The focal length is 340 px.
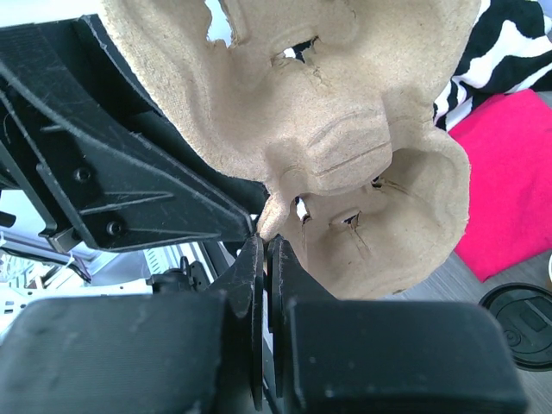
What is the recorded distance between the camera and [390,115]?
0.424 feet

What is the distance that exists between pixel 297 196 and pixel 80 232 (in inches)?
4.18

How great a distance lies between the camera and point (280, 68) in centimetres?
13.3

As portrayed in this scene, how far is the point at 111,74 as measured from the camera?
0.155 metres

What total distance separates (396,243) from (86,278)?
0.826 m

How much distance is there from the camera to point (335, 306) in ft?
0.121

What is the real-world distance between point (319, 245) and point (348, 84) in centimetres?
8.6

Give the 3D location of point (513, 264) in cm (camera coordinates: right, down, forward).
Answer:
(30.4, 7.4, 43.0)

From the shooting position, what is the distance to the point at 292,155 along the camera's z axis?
0.127m

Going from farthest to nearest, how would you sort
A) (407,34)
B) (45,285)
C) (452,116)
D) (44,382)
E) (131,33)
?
1. (45,285)
2. (452,116)
3. (407,34)
4. (131,33)
5. (44,382)

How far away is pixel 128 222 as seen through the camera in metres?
0.167

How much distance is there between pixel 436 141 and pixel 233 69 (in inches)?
3.33

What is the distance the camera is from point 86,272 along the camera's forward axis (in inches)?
31.79

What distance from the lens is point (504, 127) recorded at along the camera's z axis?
1.637 feet

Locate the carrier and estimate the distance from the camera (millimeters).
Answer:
(345, 137), 121 millimeters

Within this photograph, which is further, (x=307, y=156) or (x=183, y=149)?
(x=183, y=149)

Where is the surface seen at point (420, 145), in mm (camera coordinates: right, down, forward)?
(58, -25, 136)

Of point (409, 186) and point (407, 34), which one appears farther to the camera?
point (409, 186)
